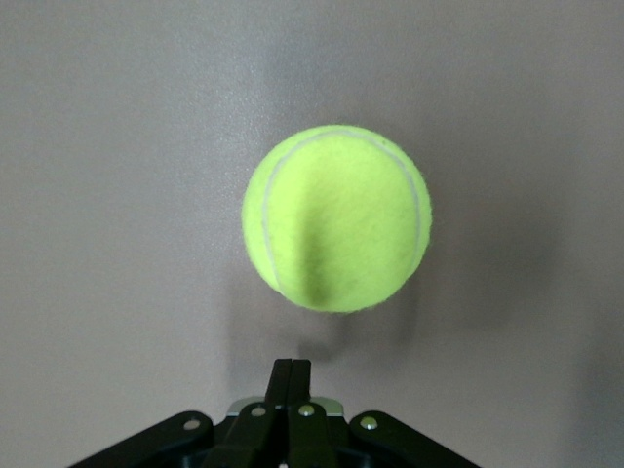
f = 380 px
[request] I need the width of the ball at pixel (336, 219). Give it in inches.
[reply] Approximately 2.3 inches.
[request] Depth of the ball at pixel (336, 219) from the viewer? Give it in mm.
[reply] Somewhere near 106 millimetres.
